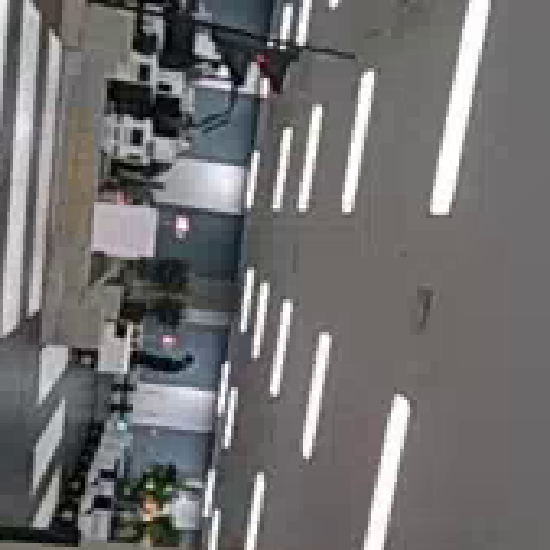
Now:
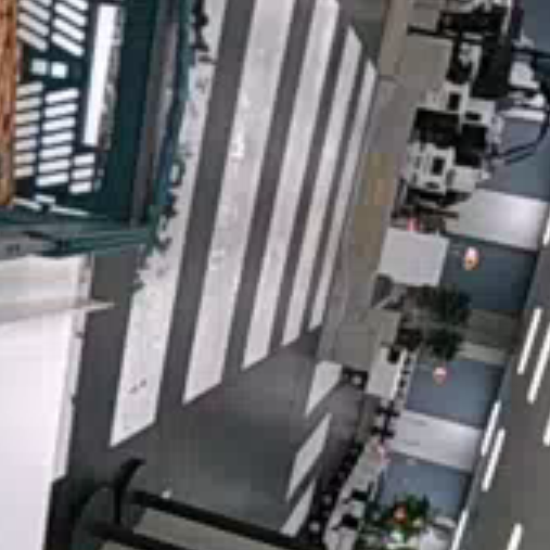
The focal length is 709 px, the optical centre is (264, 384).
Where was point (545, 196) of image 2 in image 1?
[242, 162]
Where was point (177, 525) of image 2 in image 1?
out of view
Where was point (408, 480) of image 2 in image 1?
[153, 449]
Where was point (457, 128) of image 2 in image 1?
[150, 99]
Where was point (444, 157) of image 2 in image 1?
[142, 128]
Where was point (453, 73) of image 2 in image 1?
[140, 44]
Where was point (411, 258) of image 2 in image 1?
[123, 232]
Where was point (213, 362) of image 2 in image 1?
out of view
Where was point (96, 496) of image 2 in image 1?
out of view
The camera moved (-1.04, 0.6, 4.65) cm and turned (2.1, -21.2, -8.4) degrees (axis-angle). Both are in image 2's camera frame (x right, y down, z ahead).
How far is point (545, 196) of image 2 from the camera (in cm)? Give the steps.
Same point in image 1: (242, 162)
Lens distortion: small
Without the rotation = (242, 162) rotated by (-2.1, 21.2, 8.4) degrees = (546, 196)
Disparity in x = 546 - 545 = 1 px, too small to triangulate
Depth ≈ 1424.8 cm
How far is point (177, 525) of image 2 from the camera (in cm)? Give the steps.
Same point in image 1: out of view, so can't triangulate
Depth ≈ 339.9 cm
